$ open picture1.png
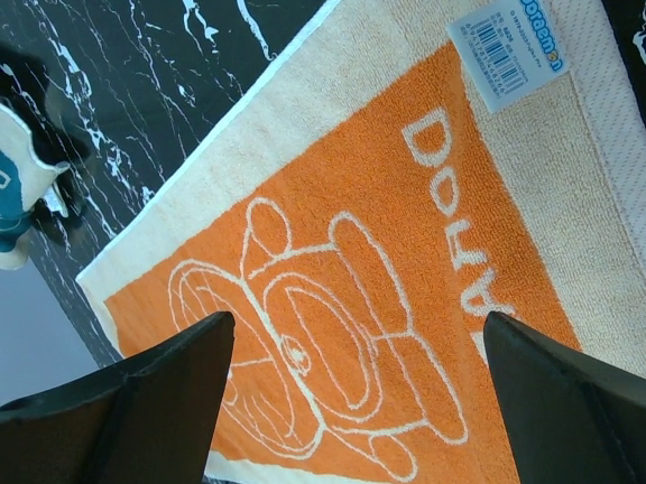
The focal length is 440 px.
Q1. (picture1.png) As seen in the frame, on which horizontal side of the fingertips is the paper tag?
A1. right

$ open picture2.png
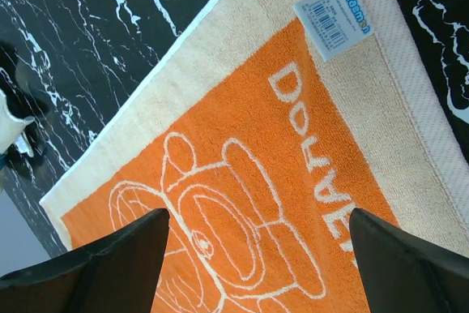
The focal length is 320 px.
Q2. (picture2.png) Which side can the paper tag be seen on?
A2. right

